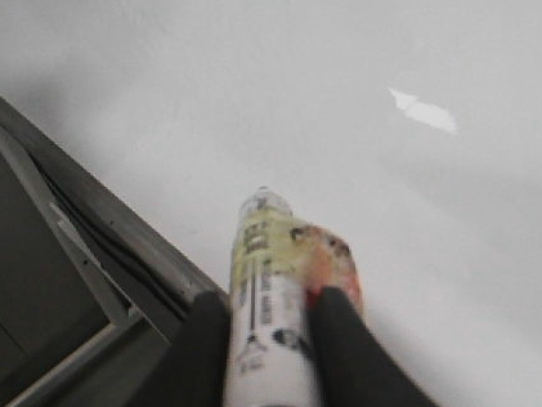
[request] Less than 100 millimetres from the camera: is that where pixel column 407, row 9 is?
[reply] no
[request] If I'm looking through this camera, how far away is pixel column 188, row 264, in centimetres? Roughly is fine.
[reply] Pixel column 188, row 264 sits about 36 centimetres away.
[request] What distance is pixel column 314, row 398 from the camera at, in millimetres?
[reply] That's 86 millimetres.
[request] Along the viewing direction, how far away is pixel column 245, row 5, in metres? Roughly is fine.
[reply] That's 0.33 metres.
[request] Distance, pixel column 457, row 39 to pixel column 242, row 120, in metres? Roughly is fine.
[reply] Roughly 0.12 metres.
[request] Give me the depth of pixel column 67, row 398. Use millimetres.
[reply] It's 1396 millimetres away.
